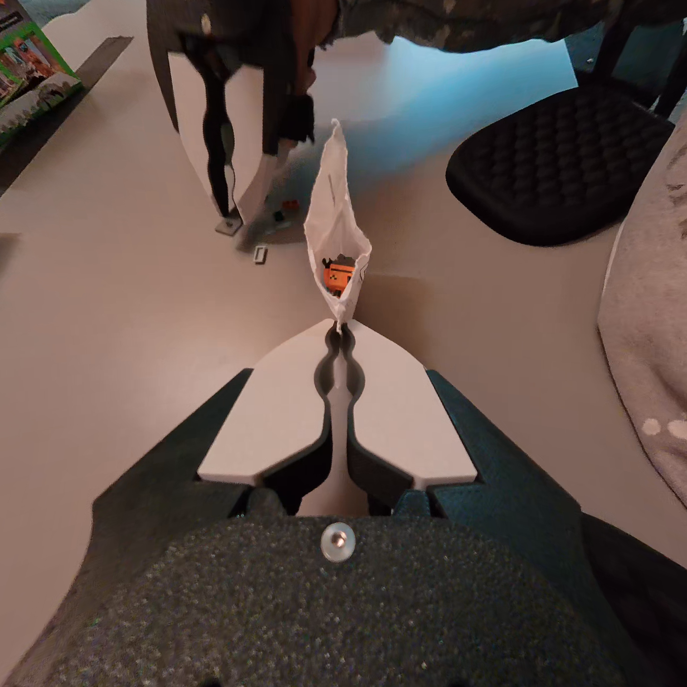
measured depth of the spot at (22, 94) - 32.7 cm
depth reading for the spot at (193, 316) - 21.5 cm
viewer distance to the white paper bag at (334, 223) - 13.5 cm
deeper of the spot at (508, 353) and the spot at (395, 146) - The spot at (395, 146)
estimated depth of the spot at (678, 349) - 14.7 cm
